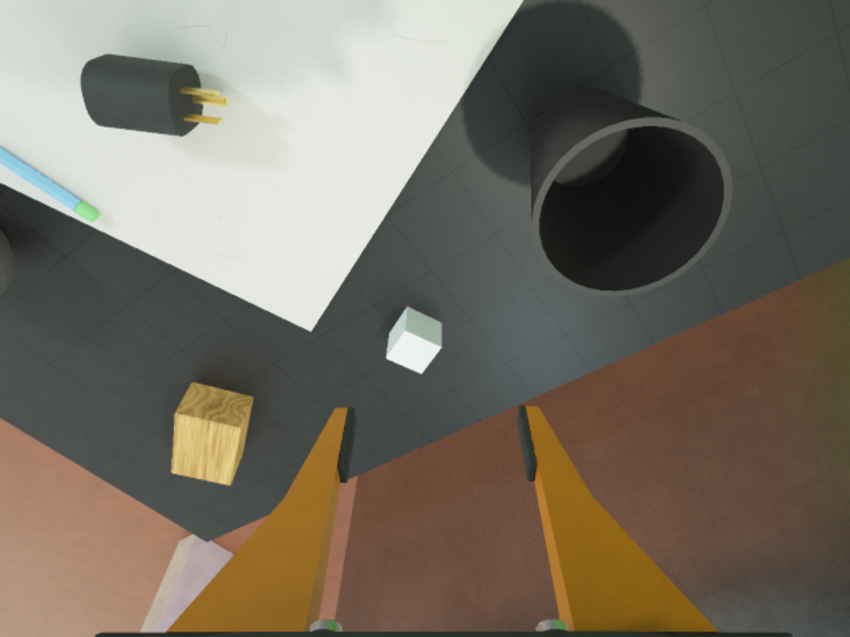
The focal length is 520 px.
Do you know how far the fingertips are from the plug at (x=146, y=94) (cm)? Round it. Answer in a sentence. The straight-line distance between the gripper tips and the plug at (x=146, y=94) is 21 cm.
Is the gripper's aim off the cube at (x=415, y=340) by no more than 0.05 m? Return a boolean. False
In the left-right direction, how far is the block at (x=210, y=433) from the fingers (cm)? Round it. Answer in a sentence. The TCP must translate sideways to align with the block at (x=210, y=433), by 16 cm left.
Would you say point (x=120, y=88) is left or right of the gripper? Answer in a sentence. Point (x=120, y=88) is positioned to the gripper's left.
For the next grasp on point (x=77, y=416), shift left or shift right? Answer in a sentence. Horizontally, point (x=77, y=416) is offset from the gripper to the left.
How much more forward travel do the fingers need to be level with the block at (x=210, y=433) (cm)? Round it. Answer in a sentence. Looking down the gripper's axis, the fingertips are behind the block at (x=210, y=433) by 16 cm.
